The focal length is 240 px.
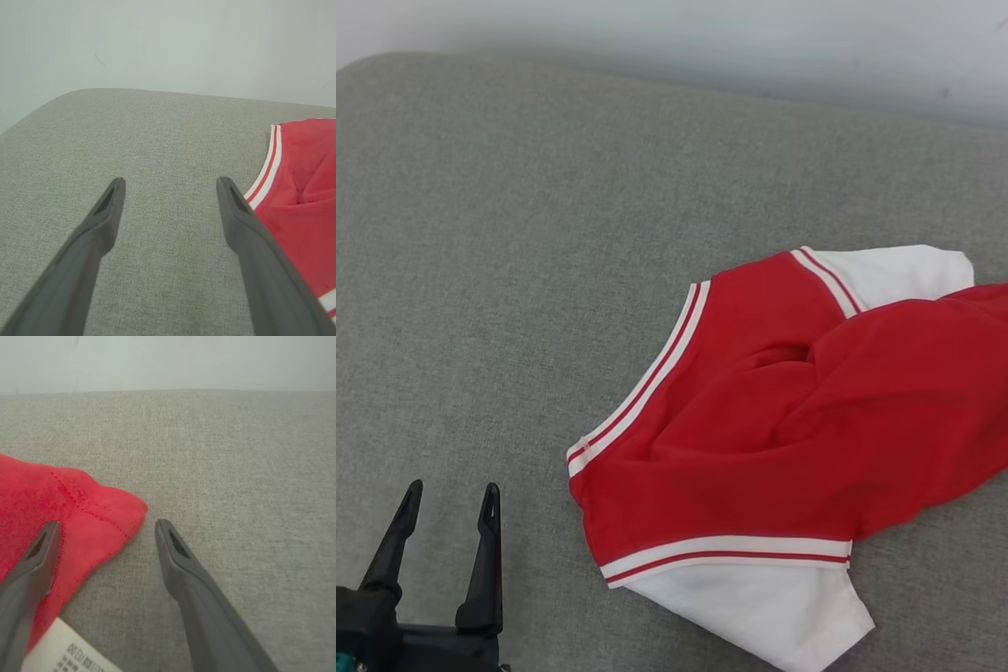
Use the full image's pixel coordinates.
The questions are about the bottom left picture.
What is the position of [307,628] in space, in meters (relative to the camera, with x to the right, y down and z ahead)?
(0.051, 0.046, 0.095)

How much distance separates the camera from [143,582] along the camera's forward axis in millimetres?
99

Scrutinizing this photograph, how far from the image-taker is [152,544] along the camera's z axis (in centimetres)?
11.3

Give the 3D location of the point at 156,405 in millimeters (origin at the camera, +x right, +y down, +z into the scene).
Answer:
(-11, -81, 201)

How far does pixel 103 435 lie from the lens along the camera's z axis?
17.0cm

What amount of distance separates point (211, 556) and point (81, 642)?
6.5cm

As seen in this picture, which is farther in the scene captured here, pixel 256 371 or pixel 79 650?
pixel 256 371

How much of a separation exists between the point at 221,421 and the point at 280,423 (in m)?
0.039

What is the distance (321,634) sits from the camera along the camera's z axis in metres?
0.094

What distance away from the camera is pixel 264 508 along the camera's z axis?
0.429ft

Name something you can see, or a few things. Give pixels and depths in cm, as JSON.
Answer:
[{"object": "white care label", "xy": [68, 653], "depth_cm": 7.6}]

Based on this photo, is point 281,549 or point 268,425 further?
point 268,425

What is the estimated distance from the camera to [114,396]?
213 mm

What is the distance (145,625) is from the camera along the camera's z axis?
3.47 inches

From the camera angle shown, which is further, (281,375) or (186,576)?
(281,375)

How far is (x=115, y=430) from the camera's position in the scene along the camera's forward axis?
17.4cm

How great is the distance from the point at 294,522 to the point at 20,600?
12.3 centimetres

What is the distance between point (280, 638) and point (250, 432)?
12.9 cm
